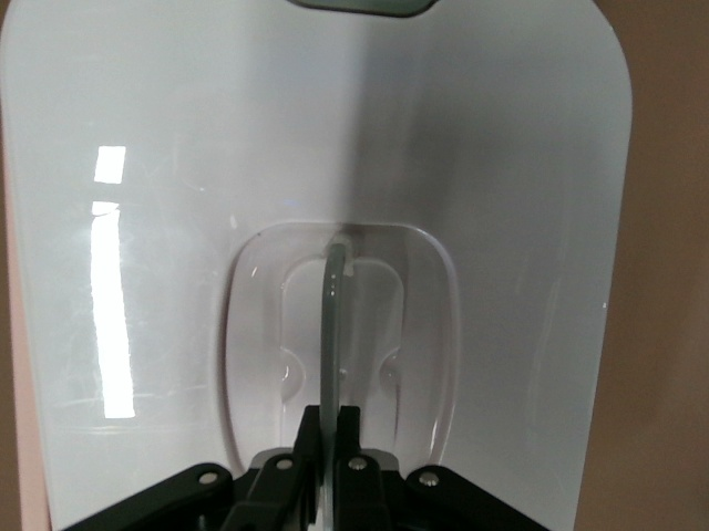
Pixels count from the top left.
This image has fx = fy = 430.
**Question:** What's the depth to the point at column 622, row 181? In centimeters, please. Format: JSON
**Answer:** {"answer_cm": 20.9}

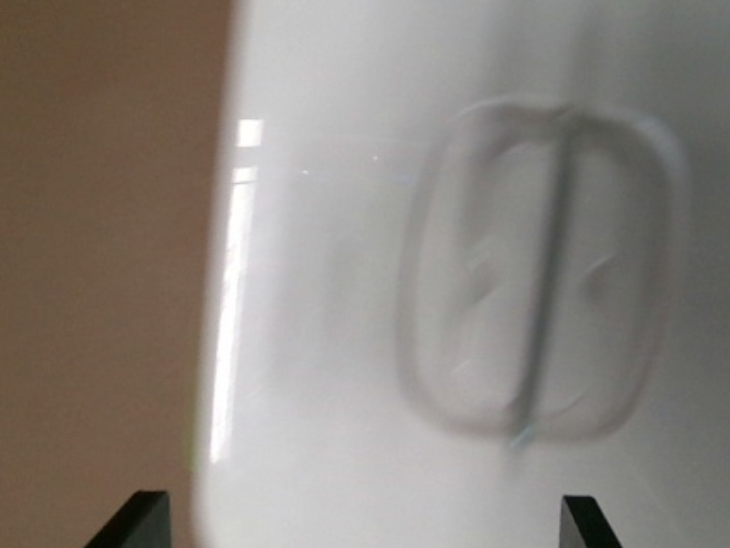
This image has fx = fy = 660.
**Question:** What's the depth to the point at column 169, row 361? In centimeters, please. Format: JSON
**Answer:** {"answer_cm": 34.6}

